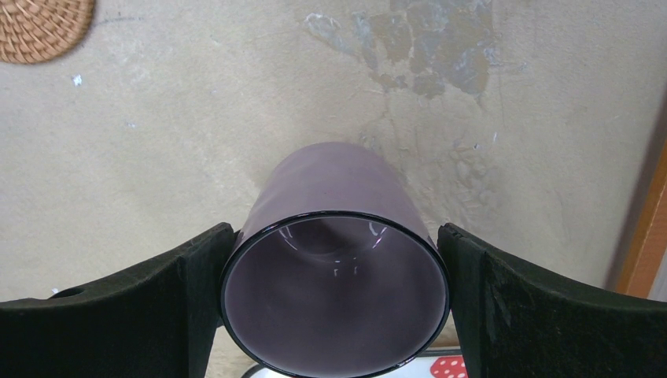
How far apart are the purple cup at column 334, row 185 and the spot at pixel column 47, row 107 in real space, point to point (inches)? Number only. 8
Estimate how far from the lens the purple cup at column 334, row 185 is. (in inches) Number only. 5
Camera distance of the spot at pixel column 326, row 250 (inches)? Number only. 8
How far away does the spot at pixel column 78, row 250 sit from the point where this was shot (inches)? Number only. 10
Camera-to-spot at pixel column 208, row 47 range (inches)? Number only. 8
